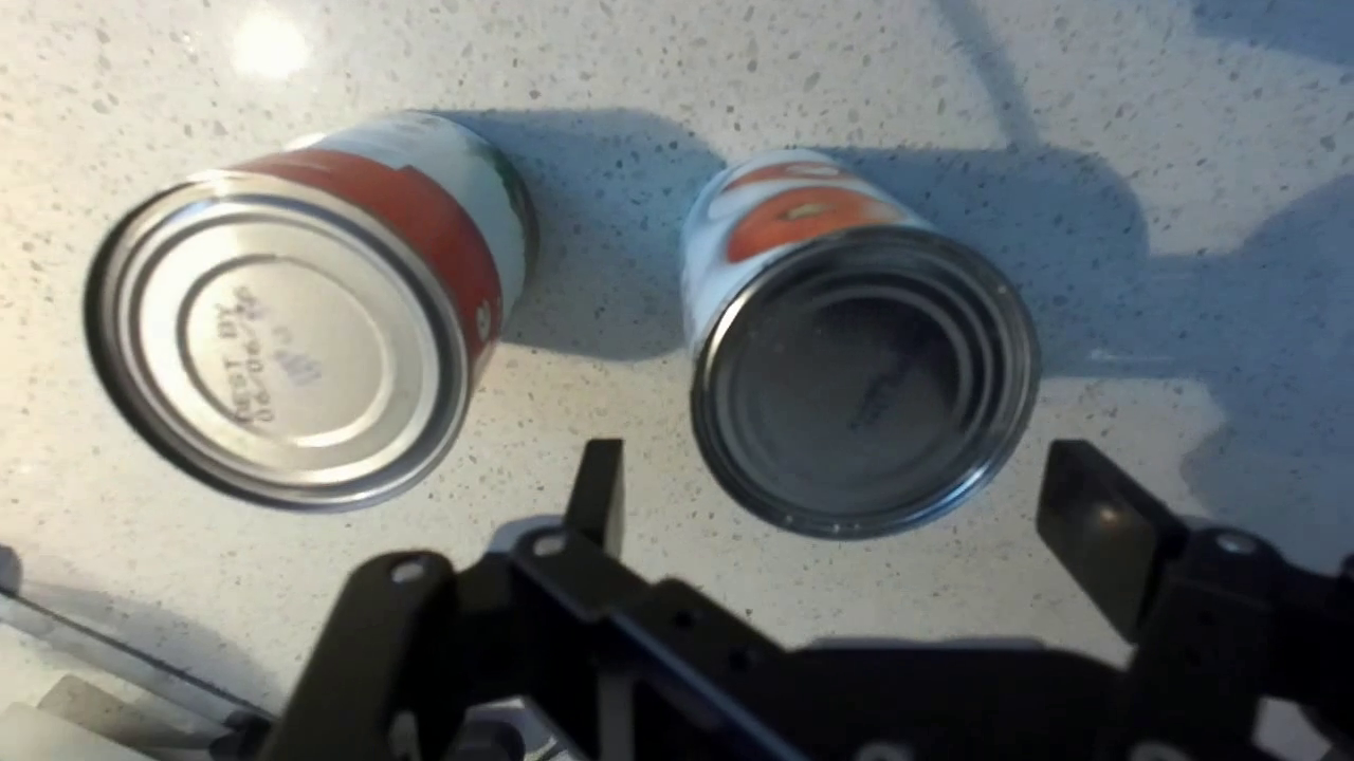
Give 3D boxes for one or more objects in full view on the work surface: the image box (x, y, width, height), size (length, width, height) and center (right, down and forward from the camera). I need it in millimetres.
tin can: [86, 112, 451, 396]; [73, 72, 111]; [-80, -29, 206] mm
tin can: [681, 150, 358, 389]; [71, 70, 114]; [37, -22, 213] mm

